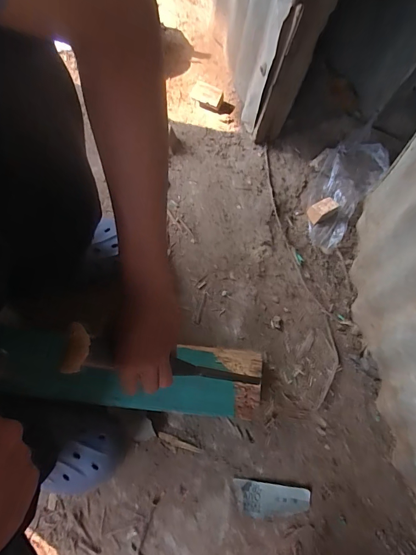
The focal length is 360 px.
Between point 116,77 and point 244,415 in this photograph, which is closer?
point 116,77

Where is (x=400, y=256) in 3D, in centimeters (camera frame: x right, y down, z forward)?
(26.1, -2.8, 48.6)

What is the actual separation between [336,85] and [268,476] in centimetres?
70.5

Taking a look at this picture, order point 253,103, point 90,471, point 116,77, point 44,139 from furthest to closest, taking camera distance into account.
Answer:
point 253,103
point 90,471
point 44,139
point 116,77

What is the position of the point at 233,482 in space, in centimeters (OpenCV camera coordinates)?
(3.6, 29.5, 51.5)

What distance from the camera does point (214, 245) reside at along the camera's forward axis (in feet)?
2.04

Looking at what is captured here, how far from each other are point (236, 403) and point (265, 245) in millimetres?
270

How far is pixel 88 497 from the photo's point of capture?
51.9 centimetres

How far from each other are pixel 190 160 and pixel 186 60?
237 millimetres

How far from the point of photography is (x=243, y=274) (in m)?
0.61

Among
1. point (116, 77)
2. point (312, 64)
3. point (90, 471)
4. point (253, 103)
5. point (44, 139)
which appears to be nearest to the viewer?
point (116, 77)

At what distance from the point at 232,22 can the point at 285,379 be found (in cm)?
62.9

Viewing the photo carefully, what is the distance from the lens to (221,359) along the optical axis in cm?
51.9

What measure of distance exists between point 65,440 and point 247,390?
0.25 metres

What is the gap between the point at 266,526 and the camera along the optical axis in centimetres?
49.7

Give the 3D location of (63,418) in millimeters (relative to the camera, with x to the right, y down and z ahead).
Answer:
(-195, 191, 485)

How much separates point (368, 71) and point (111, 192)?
0.62 metres

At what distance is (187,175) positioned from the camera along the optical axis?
0.66 metres

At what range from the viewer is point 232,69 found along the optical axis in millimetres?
697

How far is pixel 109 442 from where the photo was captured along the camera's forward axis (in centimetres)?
48.4

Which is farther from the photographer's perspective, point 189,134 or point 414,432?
point 189,134

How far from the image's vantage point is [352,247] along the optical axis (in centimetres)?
65.1

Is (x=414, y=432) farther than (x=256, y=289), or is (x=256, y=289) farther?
(x=256, y=289)
